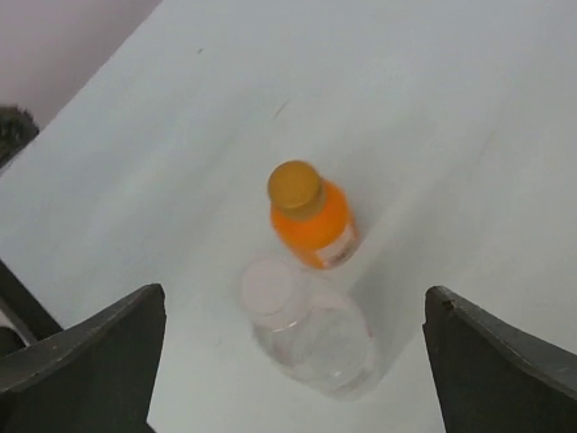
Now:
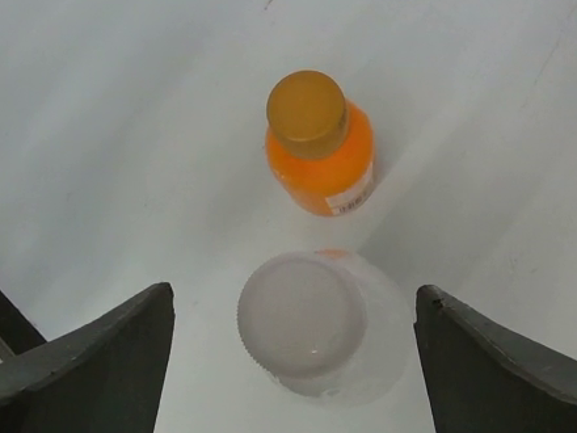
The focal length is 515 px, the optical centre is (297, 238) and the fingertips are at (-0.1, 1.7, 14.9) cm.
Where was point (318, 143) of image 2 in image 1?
[303, 208]
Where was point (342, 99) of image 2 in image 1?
[318, 177]
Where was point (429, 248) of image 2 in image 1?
[399, 291]
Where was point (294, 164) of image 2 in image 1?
[289, 224]
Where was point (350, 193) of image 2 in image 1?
[335, 247]
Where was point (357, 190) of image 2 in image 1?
[340, 245]
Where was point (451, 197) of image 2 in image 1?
[416, 251]
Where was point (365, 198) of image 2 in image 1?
[350, 254]
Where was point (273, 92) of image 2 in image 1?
[271, 175]
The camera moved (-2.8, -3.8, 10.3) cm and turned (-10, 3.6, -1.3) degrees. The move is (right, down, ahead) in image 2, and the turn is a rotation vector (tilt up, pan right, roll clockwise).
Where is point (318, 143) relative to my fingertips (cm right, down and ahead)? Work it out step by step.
Match in image 1: (303, 208)
Lens distortion: small
Corrected for the turn = (303, 208) rotated by (10, -3.6, 1.3) degrees = (272, 116)
Shift in x = 272 − 318 = -46 px
Pixels from centre = 272 − 297 = -25 px
Depth = (focal length × move right − pixels from centre × move ahead) ÷ shift = (515 × (-2.8) − (-25) × 10.3) ÷ (-46) = (-1442 − (-257.5)) ÷ (-46) = -1184.5 ÷ (-46) = 25.8 cm
Right of the camera = (x − centre x) × depth ÷ focal length = (318 − 297) × 25.8 ÷ 515 = 1.1 cm
Down from the camera = (y − centre y) × depth ÷ focal length = (143 − 238) × 25.8 ÷ 515 = -4.8 cm
Offset = (right, down, depth) − fingertips = (1.1, -4.8, 25.8) − (-0.1, 1.7, 14.9) = (1.2, -6.5, 10.9) cm
Would the fingertips close on that exact spot? no
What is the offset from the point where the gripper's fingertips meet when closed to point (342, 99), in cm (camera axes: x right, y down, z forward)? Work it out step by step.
Match in image 1: (318, 177)
Lens distortion: small
Corrected for the turn = (318, 177) rotated by (10, -3.6, 1.3) degrees = (288, 83)
Shift in x = 288 − 342 = -54 px
Pixels from centre = 288 − 297 = -9 px
Depth = (focal length × move right − pixels from centre × move ahead) ÷ shift = (515 × (-2.8) − (-9) × 10.3) ÷ (-54) = (-1442 − (-92.7)) ÷ (-54) = -1349.3 ÷ (-54) = 25.0 cm
Right of the camera = (x − centre x) × depth ÷ focal length = (342 − 297) × 25.0 ÷ 515 = 2.2 cm
Down from the camera = (y − centre y) × depth ÷ focal length = (99 − 238) × 25.0 ÷ 515 = -6.7 cm
Offset = (right, down, depth) − fingertips = (2.2, -6.7, 25.0) − (-0.1, 1.7, 14.9) = (2.3, -8.4, 10.1) cm
Would the fingertips close on that exact spot? no
